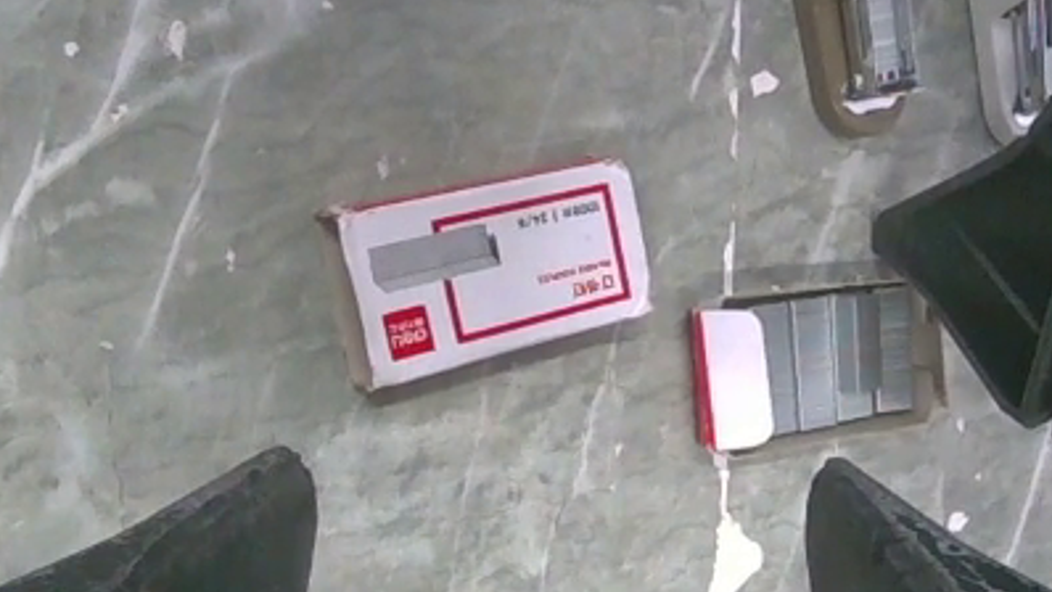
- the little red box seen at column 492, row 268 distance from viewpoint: 25 centimetres
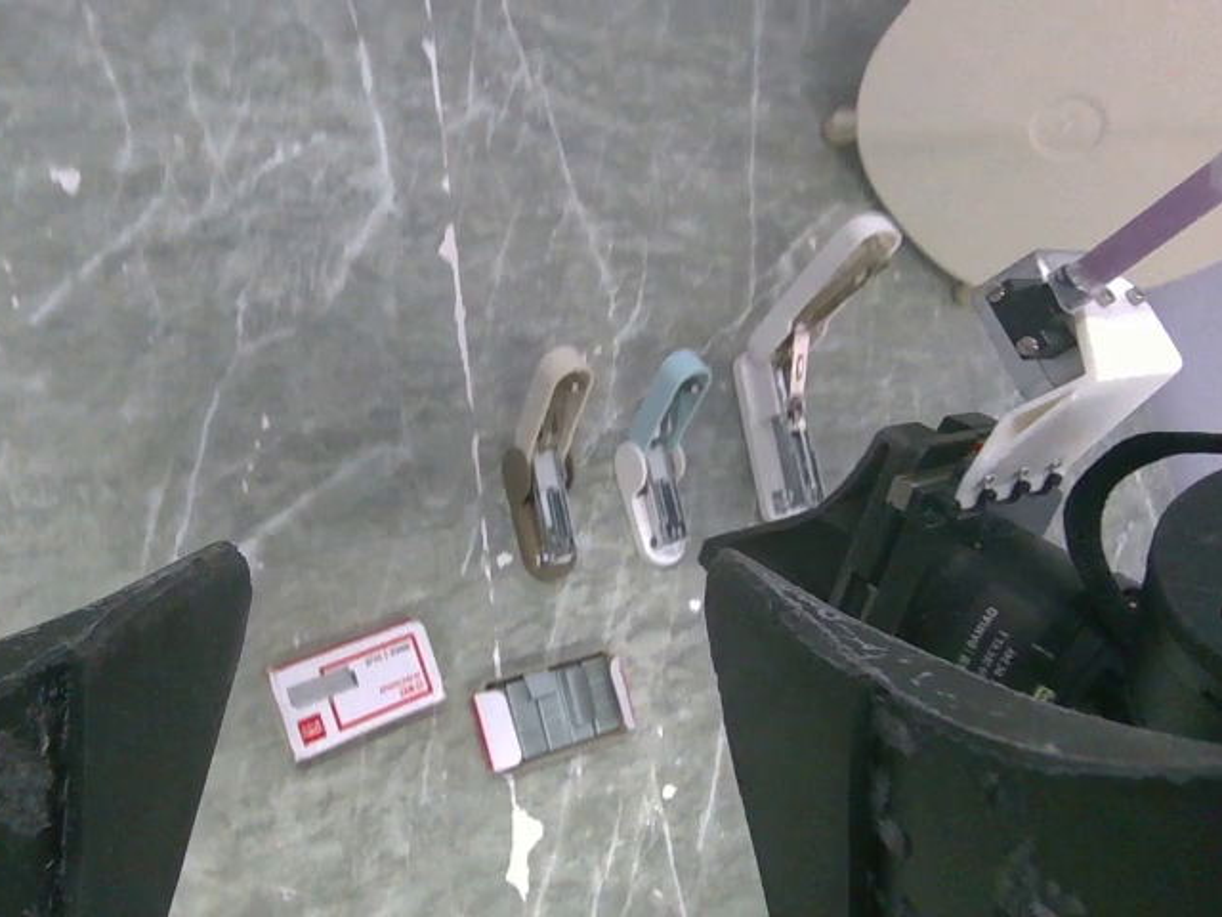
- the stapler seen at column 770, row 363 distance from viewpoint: 47 centimetres
